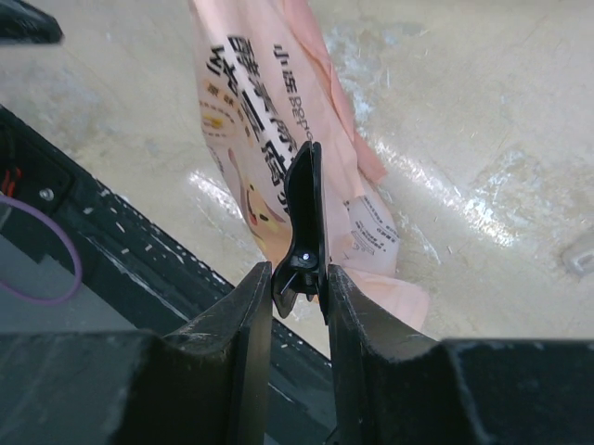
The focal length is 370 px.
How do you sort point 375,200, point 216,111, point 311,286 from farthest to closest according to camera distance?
1. point 375,200
2. point 216,111
3. point 311,286

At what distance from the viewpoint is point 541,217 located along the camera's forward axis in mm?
361

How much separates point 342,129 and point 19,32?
0.659ft

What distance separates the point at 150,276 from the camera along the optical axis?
1.380 feet

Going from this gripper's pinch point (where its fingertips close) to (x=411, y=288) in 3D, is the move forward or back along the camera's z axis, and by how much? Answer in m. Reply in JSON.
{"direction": "forward", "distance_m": 0.096}

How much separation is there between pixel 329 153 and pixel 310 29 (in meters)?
0.10

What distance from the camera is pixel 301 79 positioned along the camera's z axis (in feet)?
0.85

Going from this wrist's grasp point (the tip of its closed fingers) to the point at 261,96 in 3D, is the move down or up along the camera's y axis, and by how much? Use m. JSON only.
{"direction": "up", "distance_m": 0.095}

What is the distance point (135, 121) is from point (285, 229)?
0.835 feet

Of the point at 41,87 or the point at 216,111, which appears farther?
the point at 41,87

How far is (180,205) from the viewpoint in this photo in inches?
16.28

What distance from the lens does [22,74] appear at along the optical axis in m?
0.43

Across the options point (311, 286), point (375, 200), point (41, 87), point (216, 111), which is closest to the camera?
point (311, 286)

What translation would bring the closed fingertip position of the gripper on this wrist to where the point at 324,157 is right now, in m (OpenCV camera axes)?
(0.016, -0.070, 0.120)

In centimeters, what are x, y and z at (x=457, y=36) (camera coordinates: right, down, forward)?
(15.2, -19.1, 35.9)

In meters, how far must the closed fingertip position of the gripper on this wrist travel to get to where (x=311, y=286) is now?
0.009

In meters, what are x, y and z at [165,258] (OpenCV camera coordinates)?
(-0.159, 0.034, 0.417)

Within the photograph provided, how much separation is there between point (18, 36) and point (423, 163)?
1.078 feet

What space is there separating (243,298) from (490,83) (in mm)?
363

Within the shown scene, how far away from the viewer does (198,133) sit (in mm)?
404

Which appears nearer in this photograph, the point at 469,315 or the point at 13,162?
the point at 469,315

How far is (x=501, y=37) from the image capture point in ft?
1.16

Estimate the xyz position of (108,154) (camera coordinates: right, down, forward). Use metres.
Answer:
(-0.228, -0.086, 0.421)

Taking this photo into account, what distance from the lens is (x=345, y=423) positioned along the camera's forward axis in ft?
0.28

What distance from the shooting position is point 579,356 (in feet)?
0.11

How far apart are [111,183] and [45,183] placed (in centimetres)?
8.0

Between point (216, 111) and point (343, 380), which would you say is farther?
point (216, 111)
